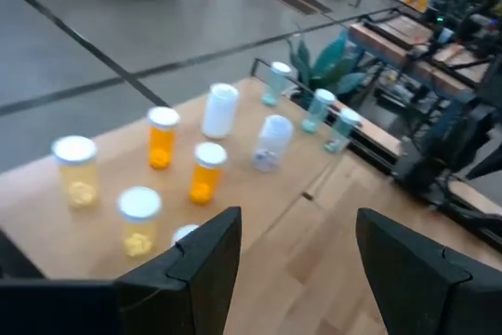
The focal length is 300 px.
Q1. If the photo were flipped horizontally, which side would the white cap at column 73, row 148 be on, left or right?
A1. Right.

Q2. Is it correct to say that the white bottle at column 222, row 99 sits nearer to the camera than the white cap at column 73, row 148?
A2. No.

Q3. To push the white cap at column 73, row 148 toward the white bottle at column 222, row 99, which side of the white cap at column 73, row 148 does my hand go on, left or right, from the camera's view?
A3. Left.

